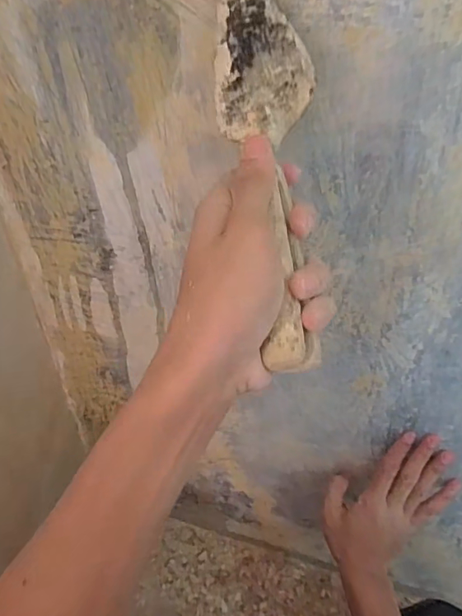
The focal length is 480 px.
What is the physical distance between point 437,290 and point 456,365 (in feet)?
0.271

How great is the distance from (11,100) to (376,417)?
0.455 metres

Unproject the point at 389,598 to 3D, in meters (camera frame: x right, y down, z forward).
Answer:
(0.156, 0.284, 0.477)

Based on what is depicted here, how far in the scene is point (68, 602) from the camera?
242mm

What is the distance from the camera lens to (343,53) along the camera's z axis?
307 mm

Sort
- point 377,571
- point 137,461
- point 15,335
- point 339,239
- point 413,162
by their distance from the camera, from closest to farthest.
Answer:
point 137,461
point 413,162
point 339,239
point 377,571
point 15,335

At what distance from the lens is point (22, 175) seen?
1.477 feet

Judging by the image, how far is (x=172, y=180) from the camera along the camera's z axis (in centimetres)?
40.4

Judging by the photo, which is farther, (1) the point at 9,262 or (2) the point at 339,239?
(1) the point at 9,262

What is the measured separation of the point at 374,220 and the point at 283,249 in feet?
0.514

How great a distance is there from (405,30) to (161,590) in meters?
0.737

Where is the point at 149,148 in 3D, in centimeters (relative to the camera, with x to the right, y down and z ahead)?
(-6.8, -13.3, 39.4)

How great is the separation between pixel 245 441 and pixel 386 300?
0.276 meters

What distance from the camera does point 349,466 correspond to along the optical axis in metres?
0.550

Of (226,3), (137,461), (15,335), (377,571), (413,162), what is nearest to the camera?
(137,461)

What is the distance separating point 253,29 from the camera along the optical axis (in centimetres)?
29.8

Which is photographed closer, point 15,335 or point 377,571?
point 377,571

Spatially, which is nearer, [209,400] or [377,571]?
[209,400]

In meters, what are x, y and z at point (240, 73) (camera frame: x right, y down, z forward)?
(0.006, -0.150, 0.303)

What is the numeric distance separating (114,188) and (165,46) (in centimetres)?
13.1

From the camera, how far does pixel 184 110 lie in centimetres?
36.3

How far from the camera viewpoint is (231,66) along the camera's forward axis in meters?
0.305

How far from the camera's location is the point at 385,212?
14.19 inches
